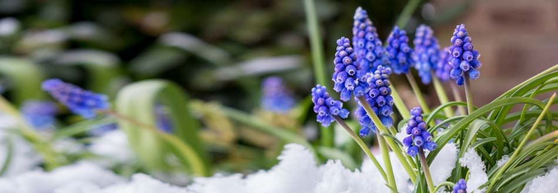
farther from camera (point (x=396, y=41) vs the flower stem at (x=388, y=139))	point (x=396, y=41)
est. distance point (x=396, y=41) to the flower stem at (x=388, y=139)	3.9 inches
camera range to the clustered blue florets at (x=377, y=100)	16.0 inches
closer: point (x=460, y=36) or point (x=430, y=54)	point (x=460, y=36)
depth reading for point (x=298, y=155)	18.7 inches
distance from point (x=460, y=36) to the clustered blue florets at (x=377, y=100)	2.0 inches
